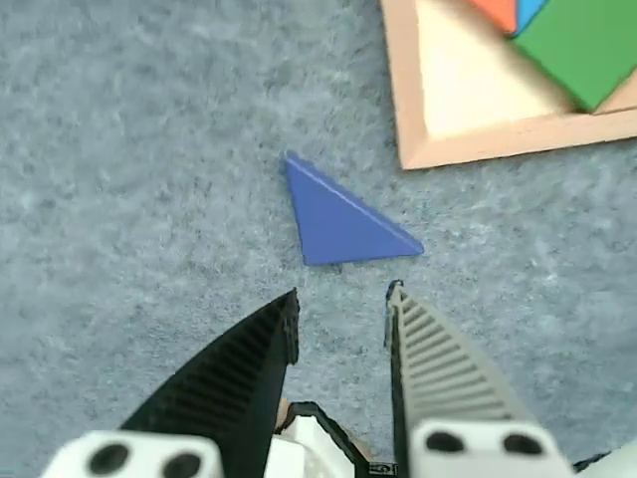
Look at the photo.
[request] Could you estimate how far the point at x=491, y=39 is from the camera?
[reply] 14.4 cm.
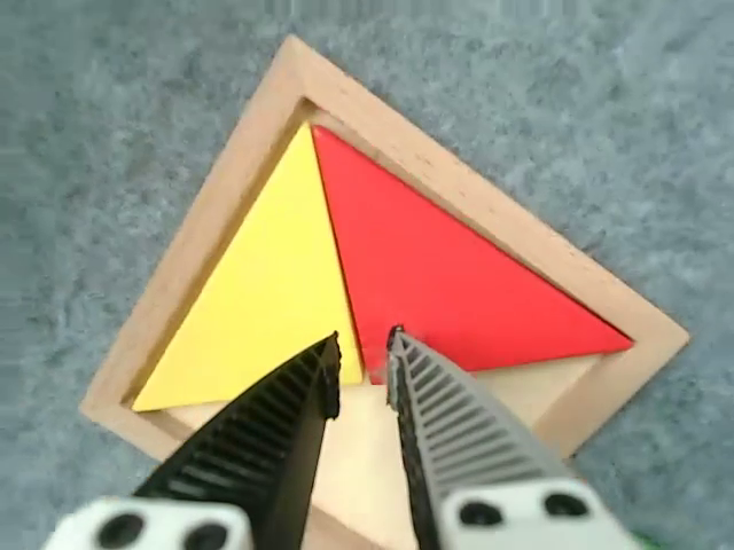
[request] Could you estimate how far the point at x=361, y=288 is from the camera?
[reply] 13.1 cm.
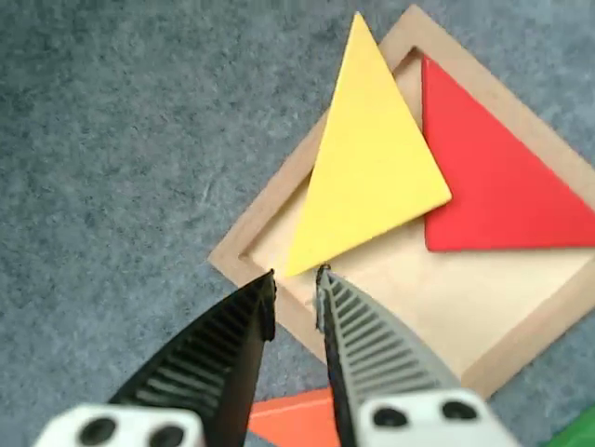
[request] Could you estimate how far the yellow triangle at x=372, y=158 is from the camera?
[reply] 15.1 cm.
